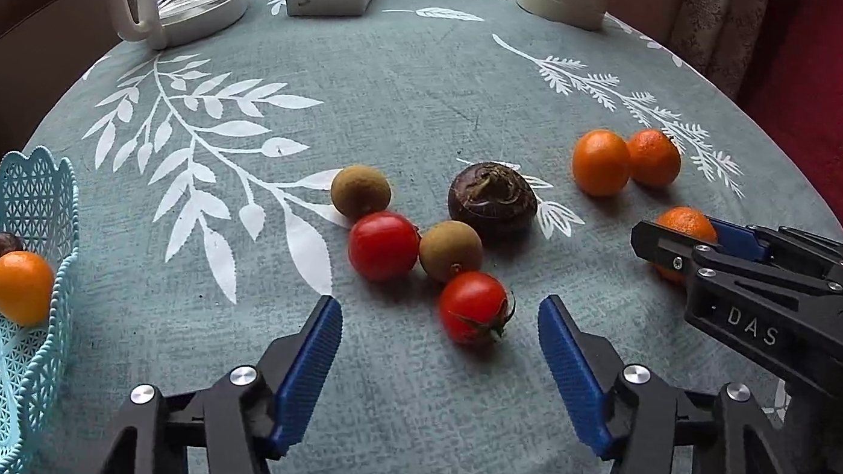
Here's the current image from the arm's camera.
If this image were split down the middle into two tiles, which tile would hold the small orange fruit seen at (599, 154), left or right?

right

If a tape measure were stretched from the tomato seen at (382, 241) to the small orange fruit seen at (599, 154), which way would it unroll in the image, right or left?

right

If the picture were mirrored top-to-bottom, would the tomato seen at (382, 241) then sit nearer the top edge than the small orange fruit seen at (599, 154)?

yes

Using the usual image convention with the origin at the top-left corner, which has a greater row index: the tomato seen at (382, 241) or the small orange fruit seen at (599, 154)?

the tomato

